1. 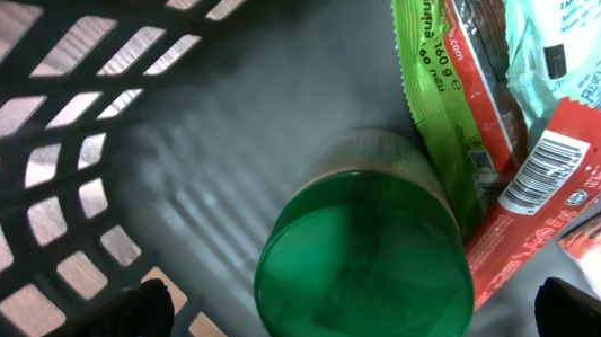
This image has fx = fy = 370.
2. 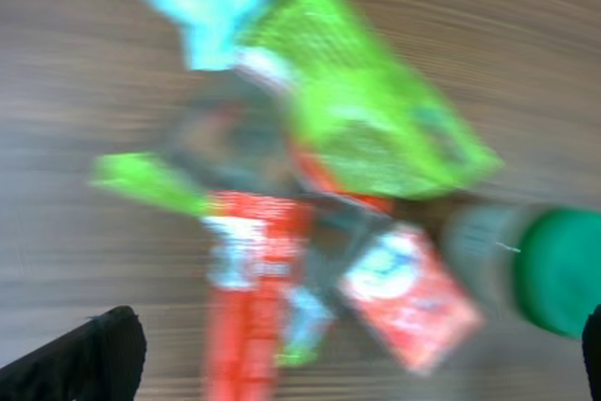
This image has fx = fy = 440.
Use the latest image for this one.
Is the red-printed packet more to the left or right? right
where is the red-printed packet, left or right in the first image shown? right
